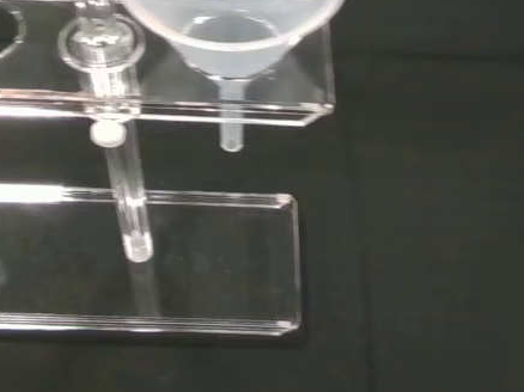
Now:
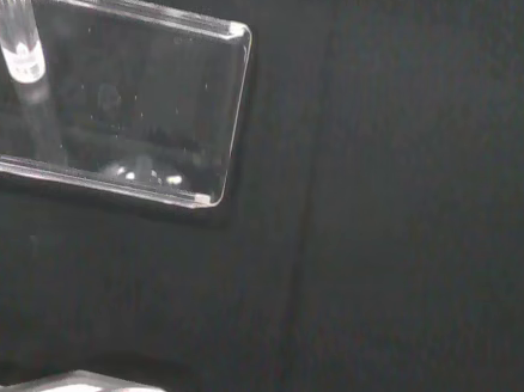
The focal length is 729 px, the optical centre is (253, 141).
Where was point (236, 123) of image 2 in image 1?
[297, 266]
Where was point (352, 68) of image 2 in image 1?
[377, 211]
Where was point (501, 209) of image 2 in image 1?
[521, 296]
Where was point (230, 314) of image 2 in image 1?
out of view
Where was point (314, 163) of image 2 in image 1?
[363, 285]
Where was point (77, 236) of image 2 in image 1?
[194, 369]
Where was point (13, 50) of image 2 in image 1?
[131, 235]
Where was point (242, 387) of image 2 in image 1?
out of view
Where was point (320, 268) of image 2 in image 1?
[387, 364]
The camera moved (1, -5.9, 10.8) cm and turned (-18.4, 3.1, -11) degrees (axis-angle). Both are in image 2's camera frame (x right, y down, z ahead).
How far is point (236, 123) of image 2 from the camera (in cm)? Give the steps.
Same point in image 1: (297, 266)
Lens distortion: small
With the camera's turn undone = (297, 266) rotated by (18.4, -3.1, 11) degrees = (255, 34)
Disparity in y = 34 − 123 = -89 px
Pixels from centre = 34 − 141 = -107 px
Depth = (focal length × move down − pixels from centre × move ahead) / disparity = (729 × (-5.9) − (-107) × 10.8) / (-89) = (-4301.1 − (-1155.6)) / (-89) = -3145.5 / (-89) = 35.3 cm
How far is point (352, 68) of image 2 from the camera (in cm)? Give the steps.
Same point in image 1: (377, 211)
Lens distortion: small
With the camera's turn undone = (377, 211) rotated by (18.4, -3.1, 11) degrees = (345, -5)
Disparity in y = -5 − 68 = -73 px
Pixels from centre = -5 − 141 = -146 px
Depth = (focal length × move down − pixels from centre × move ahead) / disparity = (729 × (-5.9) − (-146) × 10.8) / (-73) = (-4301.1 − (-1576.8)) / (-73) = -2724.3 / (-73) = 37.3 cm
